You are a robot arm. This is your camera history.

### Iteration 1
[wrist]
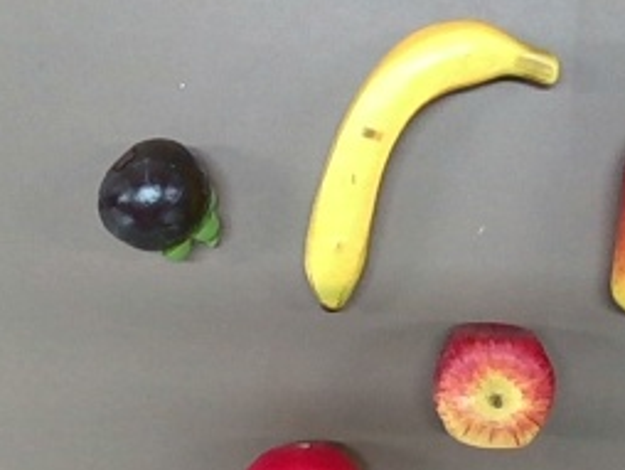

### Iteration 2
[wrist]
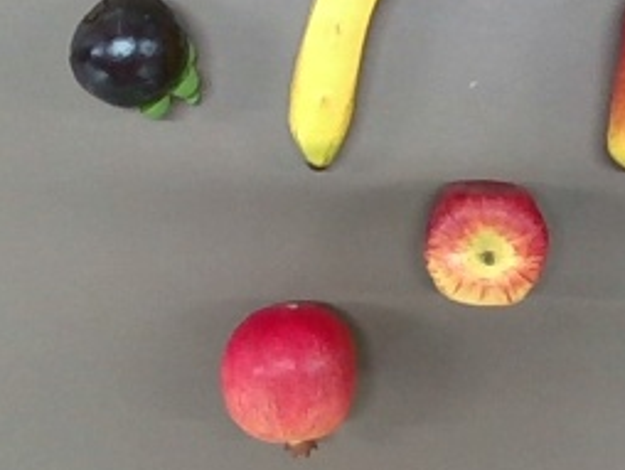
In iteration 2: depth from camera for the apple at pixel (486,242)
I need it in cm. 49.4
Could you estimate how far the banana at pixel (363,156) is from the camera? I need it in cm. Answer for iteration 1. 52.3
